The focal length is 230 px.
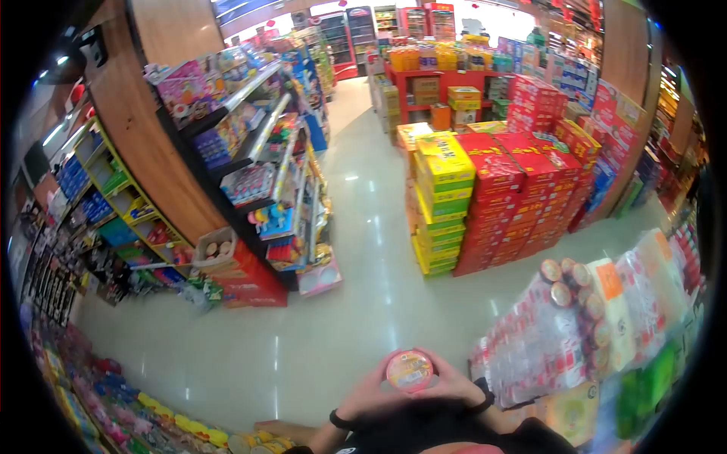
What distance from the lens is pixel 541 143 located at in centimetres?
105.6

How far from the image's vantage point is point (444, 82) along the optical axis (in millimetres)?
2333

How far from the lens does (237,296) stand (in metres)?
1.549

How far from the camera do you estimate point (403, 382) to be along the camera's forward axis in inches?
14.69

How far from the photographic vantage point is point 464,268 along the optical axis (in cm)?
153.8

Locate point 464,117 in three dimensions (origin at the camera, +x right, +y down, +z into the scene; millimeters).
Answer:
(1229, -1249, 2375)

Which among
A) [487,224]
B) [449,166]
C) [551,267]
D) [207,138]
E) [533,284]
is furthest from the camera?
[487,224]

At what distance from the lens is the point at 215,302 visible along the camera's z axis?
5.424 feet

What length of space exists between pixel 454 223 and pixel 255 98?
1440 mm

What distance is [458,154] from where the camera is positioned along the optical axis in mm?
1024

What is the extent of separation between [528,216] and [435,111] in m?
1.755

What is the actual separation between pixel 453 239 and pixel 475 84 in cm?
210.2

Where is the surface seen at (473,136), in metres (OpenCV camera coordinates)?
(0.692, -0.530, 1.241)

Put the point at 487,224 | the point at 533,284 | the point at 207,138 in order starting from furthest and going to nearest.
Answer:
the point at 487,224 > the point at 207,138 > the point at 533,284

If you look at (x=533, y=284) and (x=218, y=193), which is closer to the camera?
(x=533, y=284)

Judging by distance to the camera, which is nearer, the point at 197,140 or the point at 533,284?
the point at 533,284

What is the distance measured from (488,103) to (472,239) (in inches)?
82.69

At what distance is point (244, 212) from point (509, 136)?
180.6 cm

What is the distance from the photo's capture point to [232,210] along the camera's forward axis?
117.1 centimetres

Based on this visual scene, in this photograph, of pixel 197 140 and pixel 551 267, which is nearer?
pixel 551 267

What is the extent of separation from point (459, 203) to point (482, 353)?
0.813m

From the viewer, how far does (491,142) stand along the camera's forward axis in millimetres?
1129

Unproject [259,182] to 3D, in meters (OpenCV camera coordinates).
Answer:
(-0.500, -0.193, 1.055)
